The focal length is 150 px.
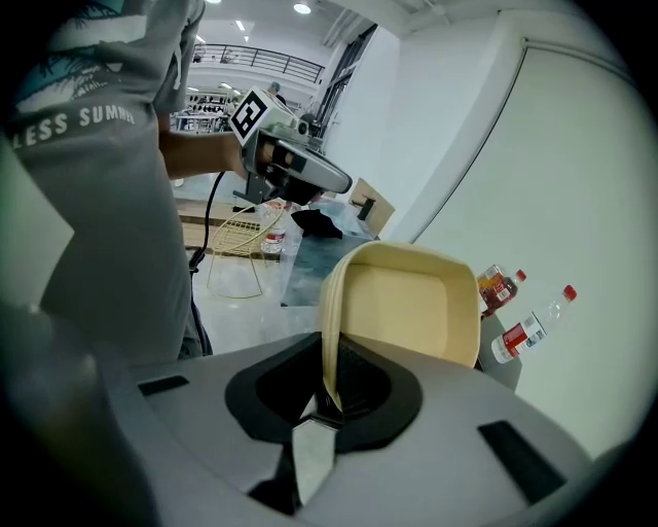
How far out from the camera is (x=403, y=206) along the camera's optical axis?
34.64 inches

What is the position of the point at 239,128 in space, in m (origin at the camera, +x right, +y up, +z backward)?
(-0.124, 0.178, -0.155)

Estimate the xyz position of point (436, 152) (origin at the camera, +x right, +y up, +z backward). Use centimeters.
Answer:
(59.4, 58.9, -65.7)

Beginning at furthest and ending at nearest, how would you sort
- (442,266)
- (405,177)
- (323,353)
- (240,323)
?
(240,323), (405,177), (442,266), (323,353)

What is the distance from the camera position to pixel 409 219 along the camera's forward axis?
0.89 metres

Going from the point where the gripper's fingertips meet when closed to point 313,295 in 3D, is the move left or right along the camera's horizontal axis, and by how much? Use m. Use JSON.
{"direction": "left", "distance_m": 0.130}

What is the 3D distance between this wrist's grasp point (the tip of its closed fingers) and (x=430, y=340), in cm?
13.4

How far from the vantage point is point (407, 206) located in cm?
85.0

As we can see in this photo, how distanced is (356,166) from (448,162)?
960 mm

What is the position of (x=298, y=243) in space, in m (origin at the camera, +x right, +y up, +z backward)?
(-0.172, 0.085, -0.844)

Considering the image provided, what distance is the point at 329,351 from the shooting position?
94 millimetres

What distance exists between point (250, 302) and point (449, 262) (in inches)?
52.75

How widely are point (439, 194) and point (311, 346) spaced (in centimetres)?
107.6

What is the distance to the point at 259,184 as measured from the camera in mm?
211

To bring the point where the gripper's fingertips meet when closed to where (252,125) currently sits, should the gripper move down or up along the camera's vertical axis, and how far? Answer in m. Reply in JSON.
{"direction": "up", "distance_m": 0.222}

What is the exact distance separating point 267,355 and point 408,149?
1224 mm

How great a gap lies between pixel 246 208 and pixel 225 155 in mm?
1666

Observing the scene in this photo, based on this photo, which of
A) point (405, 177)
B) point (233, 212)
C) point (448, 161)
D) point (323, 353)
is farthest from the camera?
point (233, 212)

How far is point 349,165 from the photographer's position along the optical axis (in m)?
1.55

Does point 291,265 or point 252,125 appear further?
point 291,265

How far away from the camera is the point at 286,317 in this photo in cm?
120.5

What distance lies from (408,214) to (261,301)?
1.27 m

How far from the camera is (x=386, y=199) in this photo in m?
1.02

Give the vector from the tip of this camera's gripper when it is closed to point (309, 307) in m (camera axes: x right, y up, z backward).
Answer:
(-0.171, -0.385, -1.243)

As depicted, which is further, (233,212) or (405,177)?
(233,212)

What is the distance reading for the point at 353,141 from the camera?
1508 mm

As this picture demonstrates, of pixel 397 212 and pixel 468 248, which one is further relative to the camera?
pixel 397 212
